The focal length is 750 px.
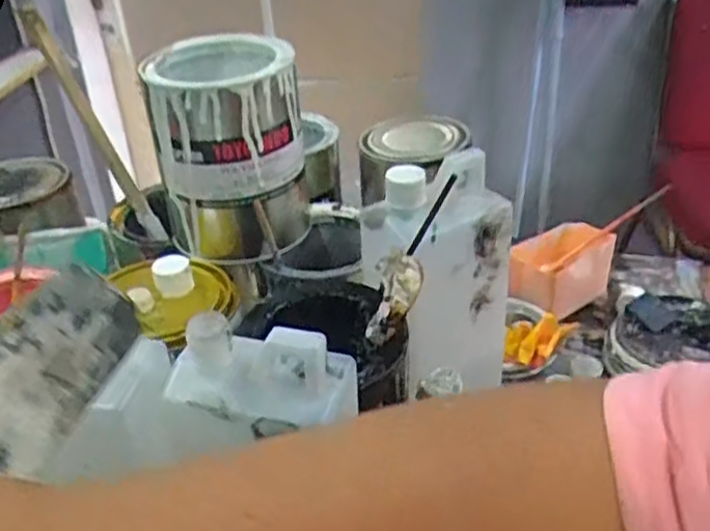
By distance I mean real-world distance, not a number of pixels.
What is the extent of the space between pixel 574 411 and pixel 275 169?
30.8 cm

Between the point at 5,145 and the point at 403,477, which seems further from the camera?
the point at 5,145

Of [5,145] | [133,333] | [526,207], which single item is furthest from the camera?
[526,207]

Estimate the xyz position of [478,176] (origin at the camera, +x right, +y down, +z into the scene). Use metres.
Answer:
(0.085, -0.061, 0.521)

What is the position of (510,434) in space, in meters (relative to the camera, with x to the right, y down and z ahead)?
(0.052, 0.057, 0.254)

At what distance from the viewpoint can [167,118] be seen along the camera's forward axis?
50.1 cm

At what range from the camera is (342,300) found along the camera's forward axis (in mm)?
516

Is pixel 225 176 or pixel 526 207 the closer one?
pixel 225 176

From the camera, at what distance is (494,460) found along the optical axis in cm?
24.4

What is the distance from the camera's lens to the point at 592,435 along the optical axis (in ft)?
0.882

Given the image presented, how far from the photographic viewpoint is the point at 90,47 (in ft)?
6.222

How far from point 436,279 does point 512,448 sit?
27.8cm

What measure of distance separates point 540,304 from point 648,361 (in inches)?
4.63

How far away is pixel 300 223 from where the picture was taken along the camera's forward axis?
0.593 m

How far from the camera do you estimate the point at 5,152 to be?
170.4 centimetres

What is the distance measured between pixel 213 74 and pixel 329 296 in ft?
0.635

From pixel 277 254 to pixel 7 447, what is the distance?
0.343 metres

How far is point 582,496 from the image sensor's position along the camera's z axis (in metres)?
0.254

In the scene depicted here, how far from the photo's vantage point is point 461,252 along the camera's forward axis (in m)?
0.508

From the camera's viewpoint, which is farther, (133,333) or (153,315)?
(153,315)

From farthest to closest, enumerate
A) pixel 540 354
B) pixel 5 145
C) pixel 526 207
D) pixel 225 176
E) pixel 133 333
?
pixel 526 207, pixel 5 145, pixel 540 354, pixel 225 176, pixel 133 333

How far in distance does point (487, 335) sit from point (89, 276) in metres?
0.348

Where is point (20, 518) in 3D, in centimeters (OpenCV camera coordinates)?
(-7.6, 5.7, 17.1)
